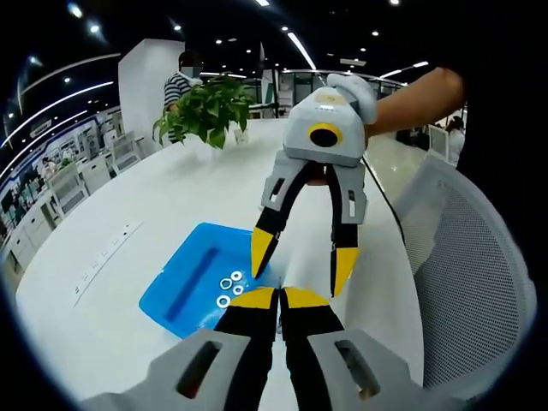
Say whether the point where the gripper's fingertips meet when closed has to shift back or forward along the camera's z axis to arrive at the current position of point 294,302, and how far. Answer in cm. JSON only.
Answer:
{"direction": "back", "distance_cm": 3.0}

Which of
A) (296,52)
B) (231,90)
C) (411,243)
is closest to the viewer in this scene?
(411,243)

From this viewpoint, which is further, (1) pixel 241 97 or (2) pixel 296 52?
(2) pixel 296 52

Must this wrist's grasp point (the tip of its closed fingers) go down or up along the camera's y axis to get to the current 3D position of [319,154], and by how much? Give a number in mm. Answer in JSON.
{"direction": "up", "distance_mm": 106}

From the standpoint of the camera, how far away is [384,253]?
0.26m

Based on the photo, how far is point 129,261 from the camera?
25.2 cm

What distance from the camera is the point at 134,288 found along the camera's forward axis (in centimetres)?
20.8

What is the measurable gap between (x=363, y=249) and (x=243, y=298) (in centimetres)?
25.1

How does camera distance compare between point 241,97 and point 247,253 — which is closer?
point 247,253

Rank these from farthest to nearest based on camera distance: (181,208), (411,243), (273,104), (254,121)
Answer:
(273,104) → (254,121) → (181,208) → (411,243)

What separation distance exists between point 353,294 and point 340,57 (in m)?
6.02

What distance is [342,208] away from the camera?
0.534ft

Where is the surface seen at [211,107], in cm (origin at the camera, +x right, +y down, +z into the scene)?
(-20.9, -30.9, 47.9)

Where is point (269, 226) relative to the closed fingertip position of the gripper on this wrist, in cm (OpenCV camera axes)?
(-1.2, -3.9, 5.5)

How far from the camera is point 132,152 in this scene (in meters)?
1.89

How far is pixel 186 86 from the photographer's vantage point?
1.12 meters

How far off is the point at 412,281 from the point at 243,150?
74.4 centimetres

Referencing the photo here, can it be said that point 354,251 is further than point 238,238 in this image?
No

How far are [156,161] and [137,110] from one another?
2473 mm

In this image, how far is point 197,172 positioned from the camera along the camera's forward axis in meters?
0.58

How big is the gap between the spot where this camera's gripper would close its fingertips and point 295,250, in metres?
0.17

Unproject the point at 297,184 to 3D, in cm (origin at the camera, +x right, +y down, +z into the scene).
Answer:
(2.0, -2.2, 18.4)

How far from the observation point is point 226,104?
53.1 centimetres

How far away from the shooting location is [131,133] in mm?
1824

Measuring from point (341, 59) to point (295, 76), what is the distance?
1720 mm

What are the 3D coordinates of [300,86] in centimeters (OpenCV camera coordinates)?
(75.6, -407.0, 518.5)

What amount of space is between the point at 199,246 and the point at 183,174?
0.42 meters
